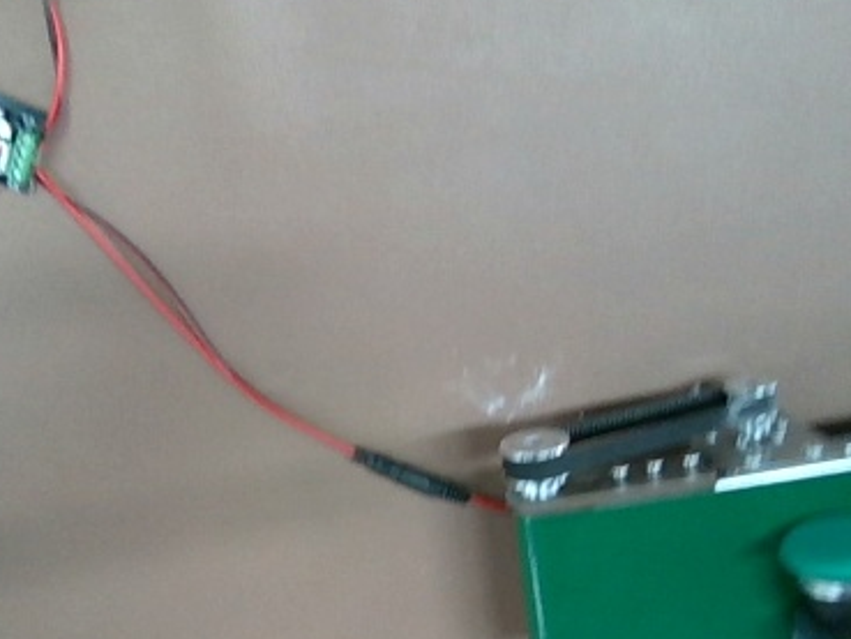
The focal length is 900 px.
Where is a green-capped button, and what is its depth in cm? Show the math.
Pixel: (833, 547)
Edges: (837, 515), (837, 580)
Size in the image = 580 - 515 = 65 px
Real size ≈ 2.7 cm
Depth = focal length · real size / size in the image = 900 · 2.7 / 65 = 37.4 cm
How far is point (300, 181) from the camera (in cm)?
39.0
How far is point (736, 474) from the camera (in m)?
0.360
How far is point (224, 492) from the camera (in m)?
0.439
